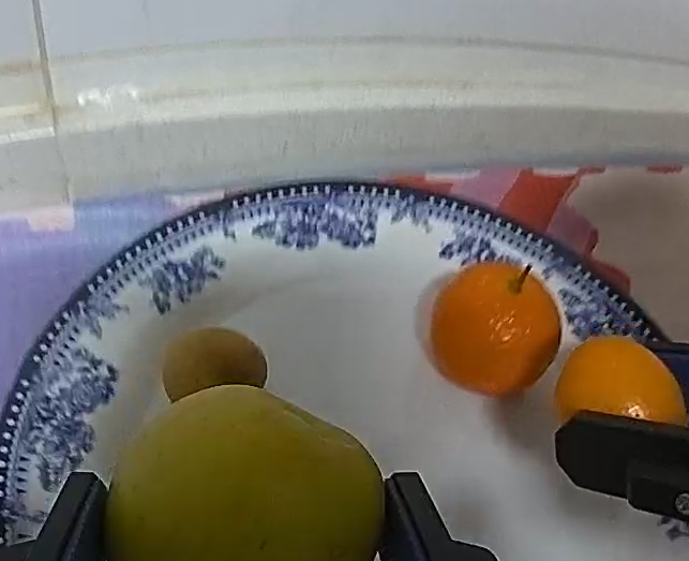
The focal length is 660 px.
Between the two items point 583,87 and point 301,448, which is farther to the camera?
point 583,87

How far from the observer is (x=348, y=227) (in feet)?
0.766

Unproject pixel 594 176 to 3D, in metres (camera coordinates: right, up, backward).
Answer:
(0.114, 0.047, -0.282)

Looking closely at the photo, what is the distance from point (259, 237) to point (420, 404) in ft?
0.258

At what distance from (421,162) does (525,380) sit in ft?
0.342

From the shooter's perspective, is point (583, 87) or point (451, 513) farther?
point (583, 87)

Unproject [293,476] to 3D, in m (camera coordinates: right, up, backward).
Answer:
(-0.007, -0.029, -0.095)

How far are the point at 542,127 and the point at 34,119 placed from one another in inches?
7.78

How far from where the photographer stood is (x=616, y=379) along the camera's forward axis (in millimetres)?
146

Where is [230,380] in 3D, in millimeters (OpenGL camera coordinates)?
(-30, -26, -171)

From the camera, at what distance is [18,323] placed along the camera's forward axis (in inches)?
7.53

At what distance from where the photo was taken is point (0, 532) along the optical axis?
13.7 centimetres

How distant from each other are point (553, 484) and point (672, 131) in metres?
0.194

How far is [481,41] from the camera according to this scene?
0.796ft

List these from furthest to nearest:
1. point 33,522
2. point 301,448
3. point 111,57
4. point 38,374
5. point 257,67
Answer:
1. point 257,67
2. point 111,57
3. point 38,374
4. point 33,522
5. point 301,448

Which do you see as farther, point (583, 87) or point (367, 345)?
point (583, 87)

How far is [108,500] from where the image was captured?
97 mm

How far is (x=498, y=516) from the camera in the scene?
0.573 feet

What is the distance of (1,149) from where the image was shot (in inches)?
7.81

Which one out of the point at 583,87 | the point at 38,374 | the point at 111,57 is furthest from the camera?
the point at 583,87

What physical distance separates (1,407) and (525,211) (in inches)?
8.14

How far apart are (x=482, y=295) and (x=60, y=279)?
0.134 meters

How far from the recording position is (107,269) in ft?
0.655
